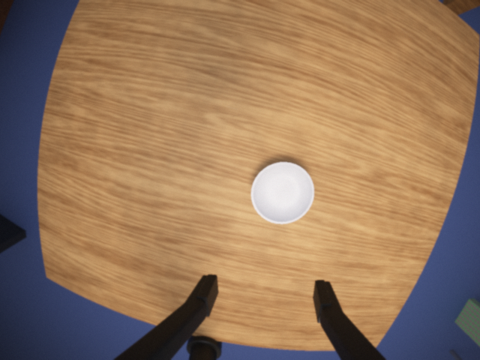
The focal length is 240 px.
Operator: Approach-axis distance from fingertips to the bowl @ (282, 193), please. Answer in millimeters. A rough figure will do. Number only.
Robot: 295
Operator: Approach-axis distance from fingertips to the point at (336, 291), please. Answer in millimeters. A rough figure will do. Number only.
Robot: 323
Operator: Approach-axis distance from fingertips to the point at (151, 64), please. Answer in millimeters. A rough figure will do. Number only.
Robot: 260
